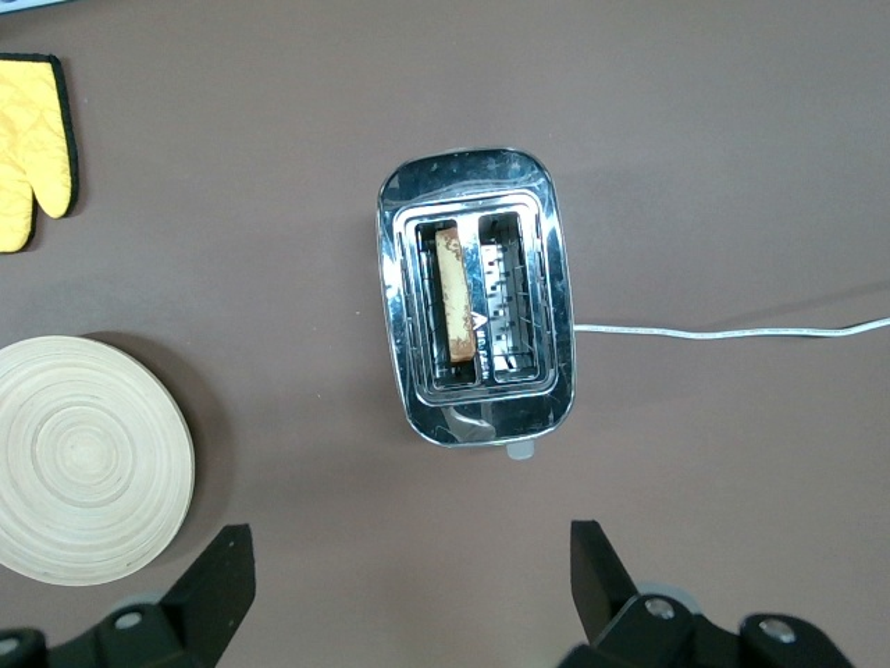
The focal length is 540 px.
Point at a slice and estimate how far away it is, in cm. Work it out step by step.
Position in the image: (448, 295)
Edges: (446, 230), (464, 360)
Span in the image = √((464 - 446)² + (360 - 230)²) = 131 px
Actual span ≈ 11.0 cm
Depth = focal length × actual span / span in the image = 540 × 11.0 / 131 = 45.3 cm
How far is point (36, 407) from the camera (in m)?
0.645
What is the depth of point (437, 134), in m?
0.614
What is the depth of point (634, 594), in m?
0.116
